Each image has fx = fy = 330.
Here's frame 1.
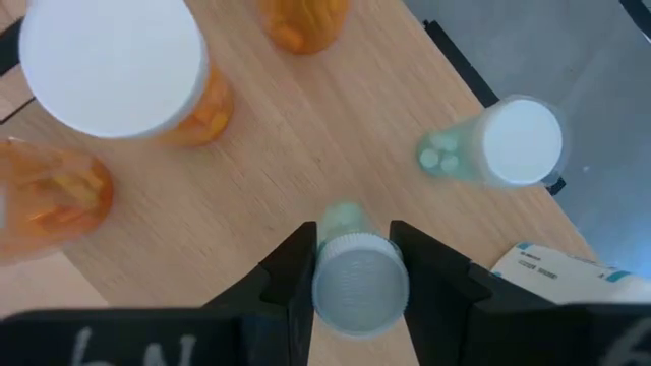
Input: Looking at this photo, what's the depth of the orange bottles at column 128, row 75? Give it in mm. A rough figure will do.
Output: 84 millimetres
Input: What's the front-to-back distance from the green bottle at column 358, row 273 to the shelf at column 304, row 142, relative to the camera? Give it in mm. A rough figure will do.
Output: 71 millimetres
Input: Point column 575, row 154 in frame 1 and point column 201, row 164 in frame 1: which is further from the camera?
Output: point column 575, row 154 in frame 1
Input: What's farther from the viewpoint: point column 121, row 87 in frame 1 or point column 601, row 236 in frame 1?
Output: point column 601, row 236 in frame 1
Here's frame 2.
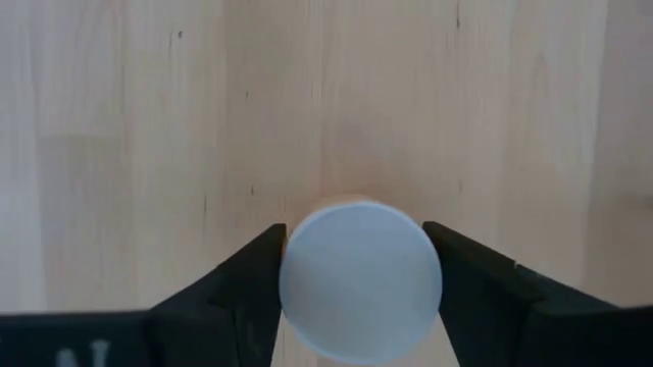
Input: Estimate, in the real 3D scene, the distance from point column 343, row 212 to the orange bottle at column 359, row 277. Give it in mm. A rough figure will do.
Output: 19 millimetres
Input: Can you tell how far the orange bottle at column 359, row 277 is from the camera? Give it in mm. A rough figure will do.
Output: 91 millimetres
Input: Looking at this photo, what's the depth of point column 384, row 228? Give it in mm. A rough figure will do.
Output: 90 millimetres
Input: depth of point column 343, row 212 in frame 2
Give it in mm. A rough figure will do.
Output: 90 millimetres
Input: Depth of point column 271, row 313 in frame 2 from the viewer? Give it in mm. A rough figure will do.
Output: 82 millimetres
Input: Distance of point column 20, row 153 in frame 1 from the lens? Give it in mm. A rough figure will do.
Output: 102 millimetres
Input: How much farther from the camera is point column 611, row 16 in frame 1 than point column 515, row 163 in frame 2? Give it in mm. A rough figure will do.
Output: 952 millimetres
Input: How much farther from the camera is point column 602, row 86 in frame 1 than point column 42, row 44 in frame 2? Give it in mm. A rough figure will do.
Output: 958 millimetres
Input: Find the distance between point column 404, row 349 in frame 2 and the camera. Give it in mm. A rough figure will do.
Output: 91 millimetres
